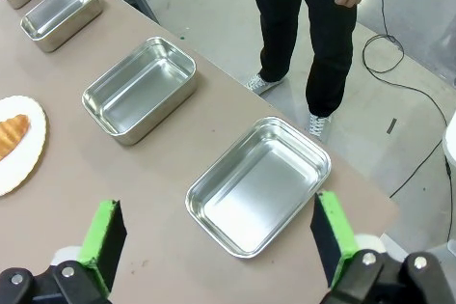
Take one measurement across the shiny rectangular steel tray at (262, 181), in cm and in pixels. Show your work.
True span ≈ 18.8 cm
Edges: (210, 234), (306, 138)
Span in pixels = √((306 − 210)² + (234 − 138)²) = 136 px
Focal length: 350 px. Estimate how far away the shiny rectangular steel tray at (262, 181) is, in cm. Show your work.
Distance = focal length × true span / span in pixels = 350 × 18.8 / 136 = 48.4 cm
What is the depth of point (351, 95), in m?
1.531
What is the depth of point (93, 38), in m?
0.731
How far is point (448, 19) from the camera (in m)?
1.637
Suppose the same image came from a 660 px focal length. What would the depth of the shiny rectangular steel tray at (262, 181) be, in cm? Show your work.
Distance = focal length × true span / span in pixels = 660 × 18.8 / 136 = 91.2 cm
